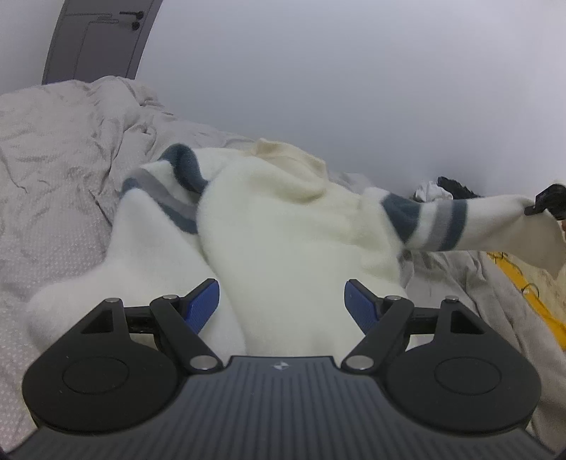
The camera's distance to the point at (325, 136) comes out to fifty inches.
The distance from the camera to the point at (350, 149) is fifty-one inches.
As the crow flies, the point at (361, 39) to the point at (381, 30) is five inches.
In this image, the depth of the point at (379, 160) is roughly fifty-one inches.
